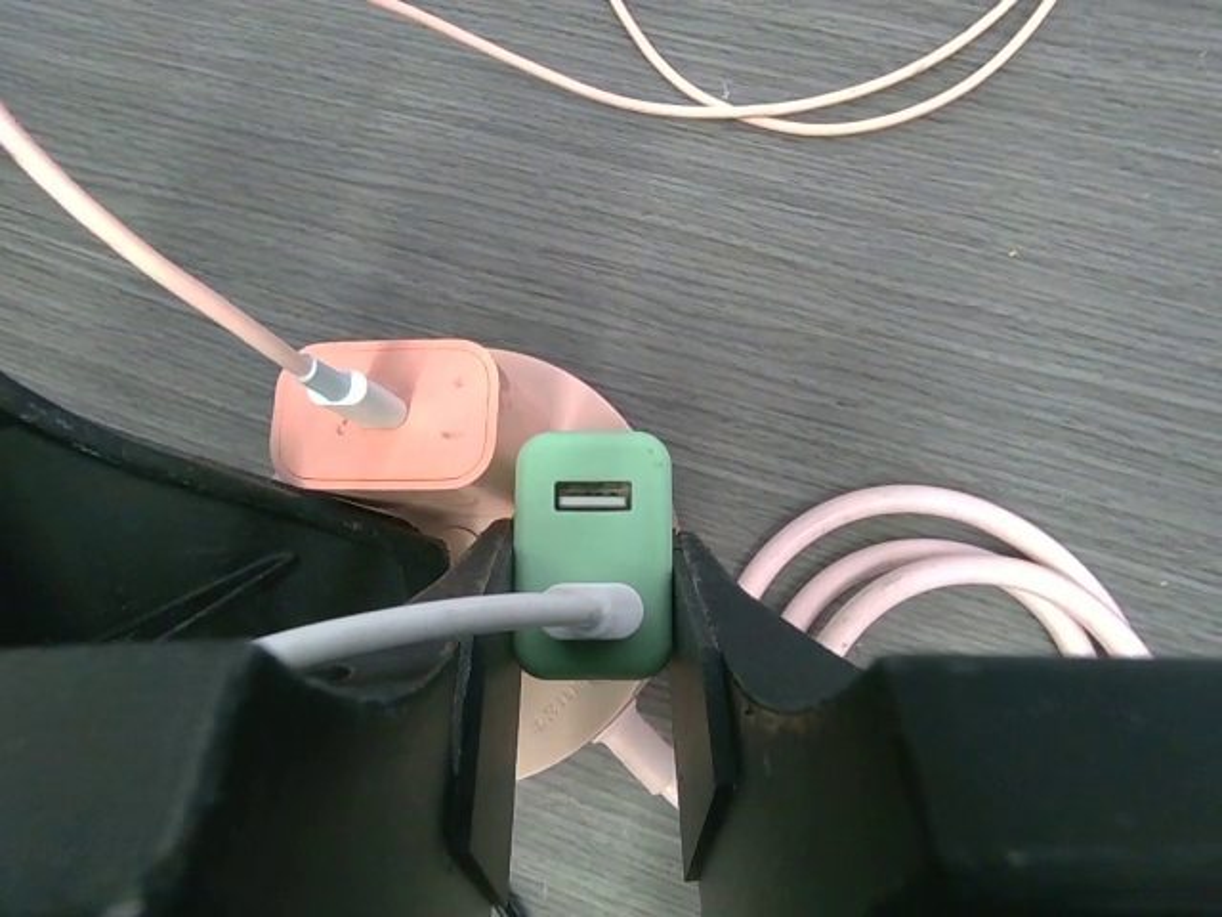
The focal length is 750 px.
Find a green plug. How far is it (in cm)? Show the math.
Pixel: (596, 505)
Edges: (514, 555), (671, 555)
Apparent size = 671 − 514 = 157 px
Actual size ≈ 2.5 cm
Distance = focal length × actual size / apparent size = 750 × 2.5 / 157 = 11.9 cm
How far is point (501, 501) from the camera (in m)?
0.141
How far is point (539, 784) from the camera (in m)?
0.190
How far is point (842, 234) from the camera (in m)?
0.200
